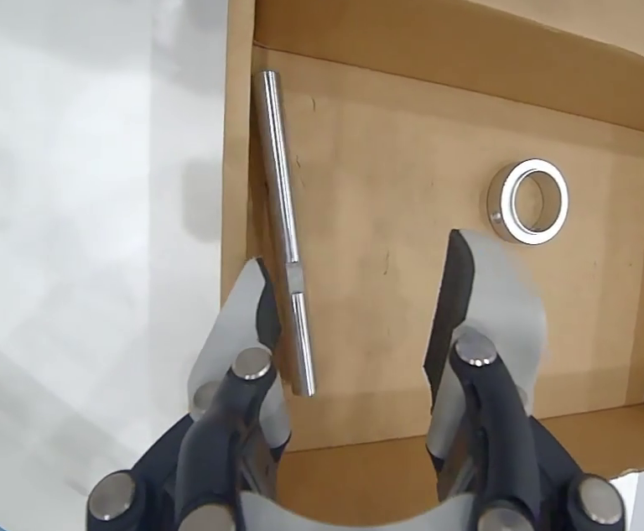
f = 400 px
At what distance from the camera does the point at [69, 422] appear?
About 0.204 metres
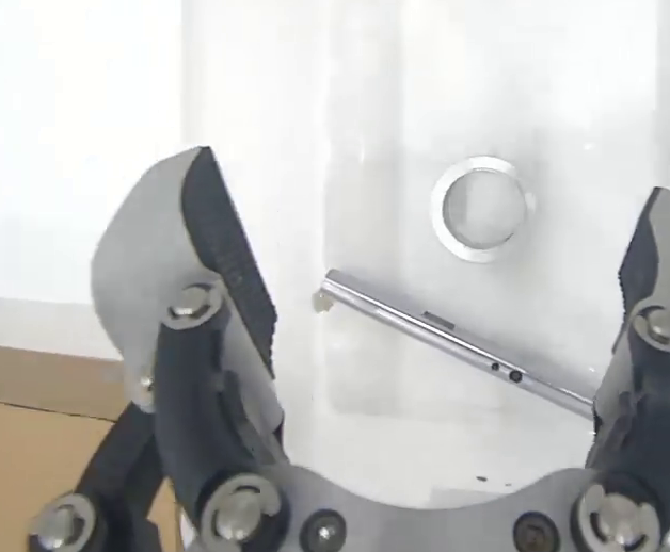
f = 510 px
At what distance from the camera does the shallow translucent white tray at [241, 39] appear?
About 0.251 metres
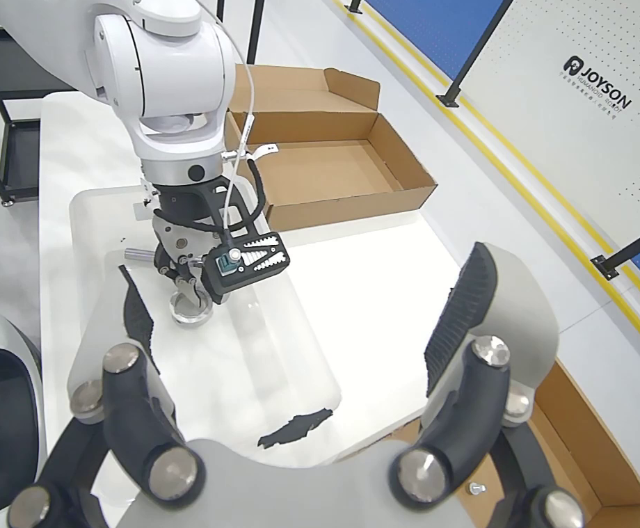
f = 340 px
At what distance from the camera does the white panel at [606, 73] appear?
About 1.707 metres
